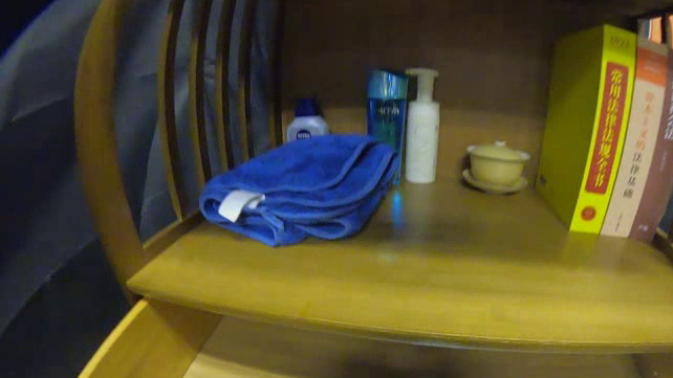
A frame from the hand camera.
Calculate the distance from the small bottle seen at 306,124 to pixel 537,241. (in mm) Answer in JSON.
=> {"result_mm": 387}
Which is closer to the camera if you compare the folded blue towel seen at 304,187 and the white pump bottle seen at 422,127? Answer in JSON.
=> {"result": "folded blue towel"}
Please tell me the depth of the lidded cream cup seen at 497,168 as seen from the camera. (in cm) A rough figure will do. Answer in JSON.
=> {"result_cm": 43}
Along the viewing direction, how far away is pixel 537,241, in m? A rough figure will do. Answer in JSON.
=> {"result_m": 0.30}
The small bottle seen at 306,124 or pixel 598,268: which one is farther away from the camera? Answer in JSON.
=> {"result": "small bottle seen at 306,124"}
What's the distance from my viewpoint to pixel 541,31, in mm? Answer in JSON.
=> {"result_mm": 422}
